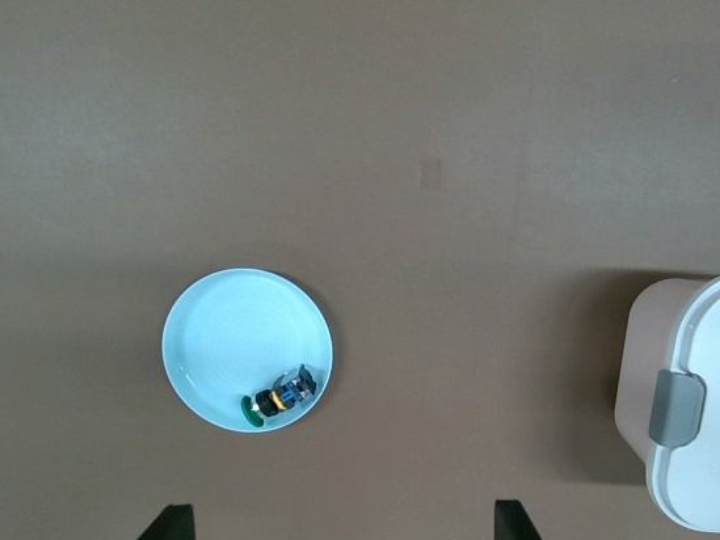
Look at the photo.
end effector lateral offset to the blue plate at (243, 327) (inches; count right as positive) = -5.6
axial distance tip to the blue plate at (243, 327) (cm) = 39.9
